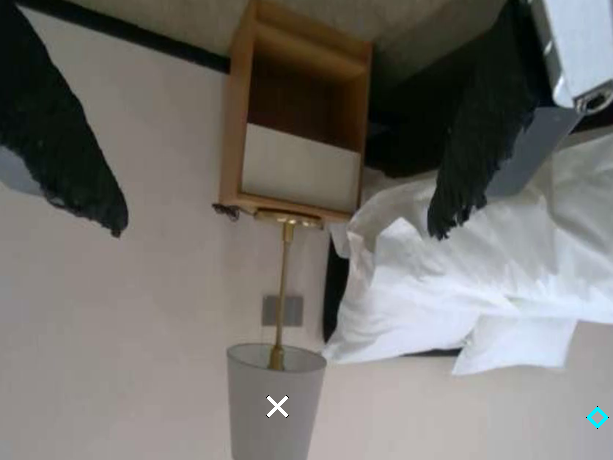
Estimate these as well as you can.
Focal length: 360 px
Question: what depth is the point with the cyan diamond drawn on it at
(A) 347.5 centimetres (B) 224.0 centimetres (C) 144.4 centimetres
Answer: B

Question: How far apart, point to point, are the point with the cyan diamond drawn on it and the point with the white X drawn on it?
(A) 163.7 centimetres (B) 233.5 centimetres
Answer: B

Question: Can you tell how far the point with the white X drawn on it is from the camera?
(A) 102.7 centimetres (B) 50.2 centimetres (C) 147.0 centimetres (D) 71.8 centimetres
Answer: A

